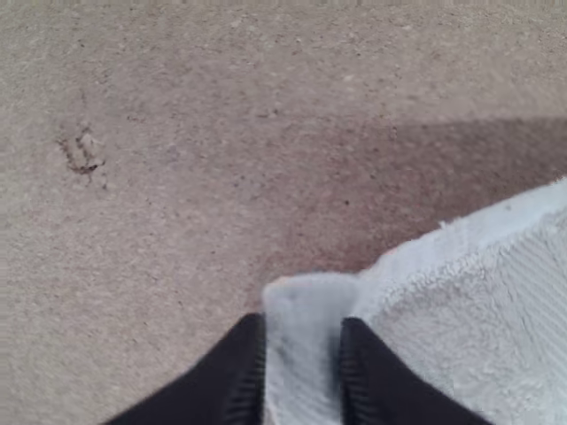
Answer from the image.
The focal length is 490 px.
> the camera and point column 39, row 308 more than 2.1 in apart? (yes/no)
Yes
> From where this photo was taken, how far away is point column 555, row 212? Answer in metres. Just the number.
0.132
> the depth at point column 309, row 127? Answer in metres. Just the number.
0.127
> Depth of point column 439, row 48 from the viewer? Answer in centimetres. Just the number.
12.7
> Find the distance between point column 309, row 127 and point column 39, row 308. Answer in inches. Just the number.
3.8
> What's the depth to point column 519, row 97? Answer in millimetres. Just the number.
131
